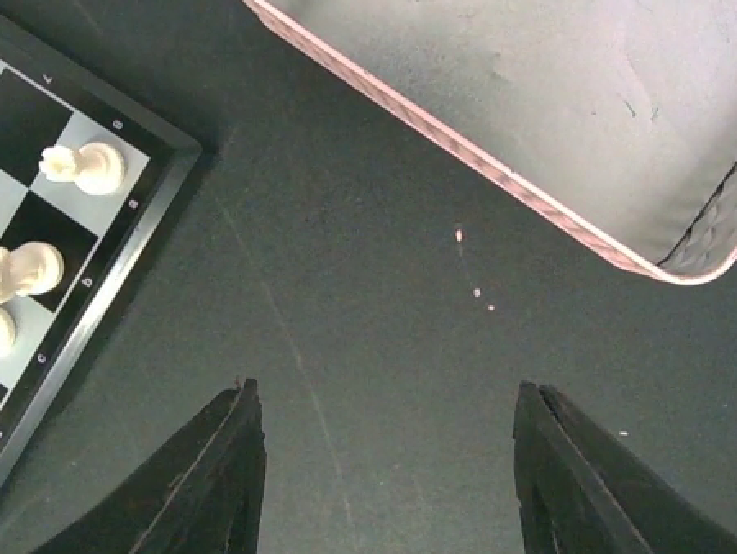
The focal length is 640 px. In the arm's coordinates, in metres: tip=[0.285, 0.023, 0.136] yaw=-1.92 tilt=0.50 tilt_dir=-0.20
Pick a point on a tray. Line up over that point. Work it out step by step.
Tray: at (629, 7)
Going straight down, the gripper lands at: (418, 311)
Offset right in the image ≈ 0.072 m
Offset up in the image ≈ 0.102 m
Image right, in the arm's axes = (cos(yaw), sin(yaw)) = (cos(-1.92), sin(-1.92)) = (-0.342, -0.940)
Image up, in the arm's axes = (-sin(yaw), cos(yaw)) = (0.940, -0.342)
Move = offset right · image right + offset up · image up = 0.072 · (-0.342, -0.940) + 0.102 · (0.940, -0.342) = (0.071, -0.103) m
Goal = tip + move = (0.285, 0.023) + (0.071, -0.103) = (0.356, -0.080) m
Distance to move = √(0.071² + (-0.103)²) = 0.125 m
Lined up before the move (within 0.02 m)? 0.125 ≥ 0.02, so no
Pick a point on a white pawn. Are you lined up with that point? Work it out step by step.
White pawn: at (94, 168)
Going straight down, the gripper lands at: (418, 311)
Offset right in the image ≈ -0.103 m
Offset up in the image ≈ 0.049 m
Image right, in the arm's axes = (cos(yaw), sin(yaw)) = (cos(-1.92), sin(-1.92)) = (-0.342, -0.940)
Image up, in the arm's axes = (-sin(yaw), cos(yaw)) = (0.940, -0.342)
Move = offset right · image right + offset up · image up = -0.103 · (-0.342, -0.940) + 0.049 · (0.940, -0.342) = (0.081, 0.080) m
Goal = tip + move = (0.285, 0.023) + (0.081, 0.080) = (0.366, 0.103) m
Distance to move = √(0.081² + 0.080²) = 0.114 m
Lined up (within 0.02 m)? 0.114 ≥ 0.02, so no
